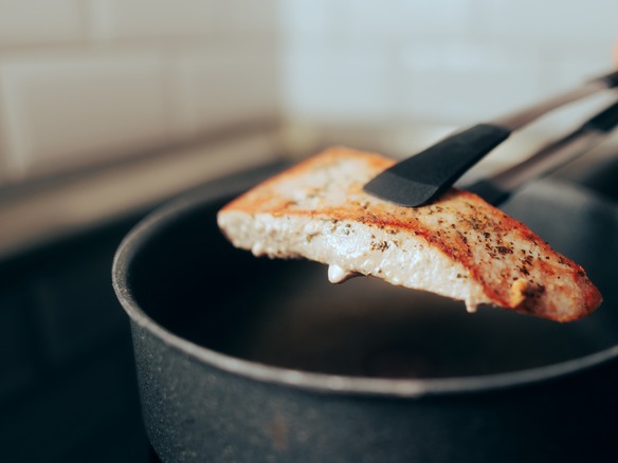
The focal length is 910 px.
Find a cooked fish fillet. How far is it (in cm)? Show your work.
Location: (405, 240)
Edge pixels: (240, 196), (599, 294)
Size in pixels = sqrt((599 - 240)**2 + (294 - 196)**2) = 372 px
Actual size ~ 14.6 cm
Distance from the camera = focal length * actual size / size in pixels = 910 * 14.6 / 372 = 35.7 cm
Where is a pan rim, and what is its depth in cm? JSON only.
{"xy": [375, 383], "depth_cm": 27.6}
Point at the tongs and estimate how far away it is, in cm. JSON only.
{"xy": [548, 158], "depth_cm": 43.0}
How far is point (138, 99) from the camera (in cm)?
62.9
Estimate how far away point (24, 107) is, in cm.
53.4
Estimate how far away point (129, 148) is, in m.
0.626
